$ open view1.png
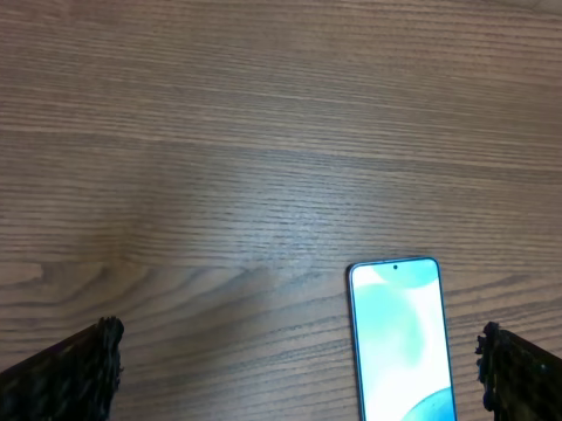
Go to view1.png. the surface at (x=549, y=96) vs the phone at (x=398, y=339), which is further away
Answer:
the surface at (x=549, y=96)
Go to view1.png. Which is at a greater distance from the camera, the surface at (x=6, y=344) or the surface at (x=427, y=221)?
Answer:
the surface at (x=427, y=221)
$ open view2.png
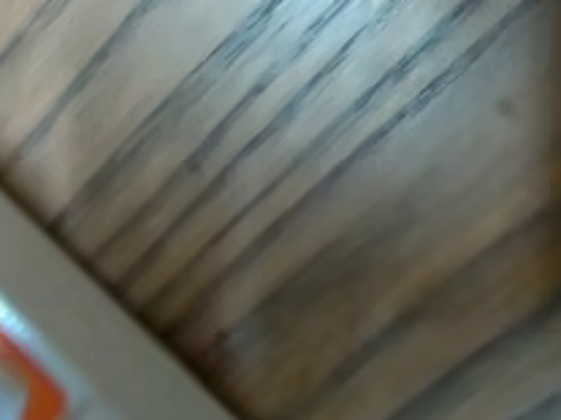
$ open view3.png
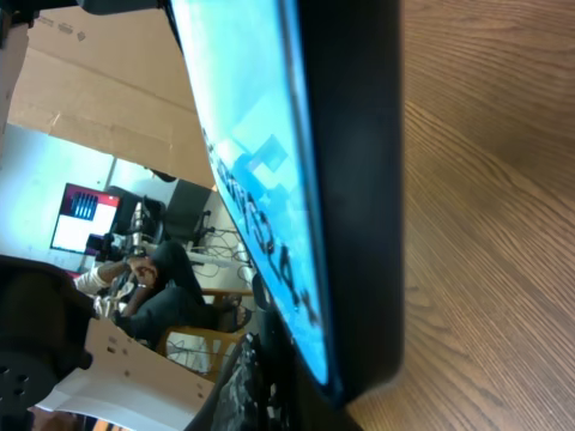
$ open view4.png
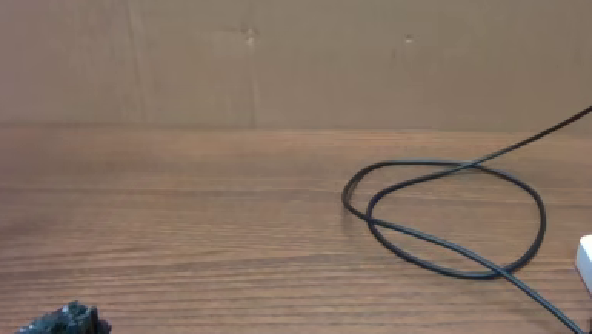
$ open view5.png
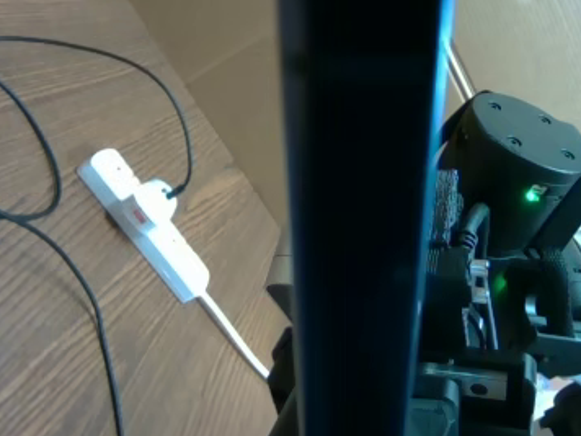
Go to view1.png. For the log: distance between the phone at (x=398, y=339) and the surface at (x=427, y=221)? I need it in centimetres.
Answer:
9.7 centimetres
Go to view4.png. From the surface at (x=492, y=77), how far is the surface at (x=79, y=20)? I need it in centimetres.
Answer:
50.8 centimetres
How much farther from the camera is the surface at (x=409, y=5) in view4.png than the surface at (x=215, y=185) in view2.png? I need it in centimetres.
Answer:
43.7 centimetres
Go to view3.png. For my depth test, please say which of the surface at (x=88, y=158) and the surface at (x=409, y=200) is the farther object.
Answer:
the surface at (x=88, y=158)
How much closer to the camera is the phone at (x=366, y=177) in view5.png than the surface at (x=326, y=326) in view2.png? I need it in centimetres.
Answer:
7.4 centimetres
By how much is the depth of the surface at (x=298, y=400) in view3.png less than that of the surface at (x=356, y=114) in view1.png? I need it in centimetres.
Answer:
24.4 centimetres
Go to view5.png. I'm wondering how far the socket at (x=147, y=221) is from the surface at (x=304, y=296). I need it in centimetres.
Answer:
59.9 centimetres
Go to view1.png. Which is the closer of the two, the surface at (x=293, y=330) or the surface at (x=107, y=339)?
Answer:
the surface at (x=107, y=339)
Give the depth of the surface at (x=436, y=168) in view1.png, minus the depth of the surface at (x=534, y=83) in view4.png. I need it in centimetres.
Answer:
-25.3 centimetres
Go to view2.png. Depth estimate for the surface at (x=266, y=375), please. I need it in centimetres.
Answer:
12.3 centimetres
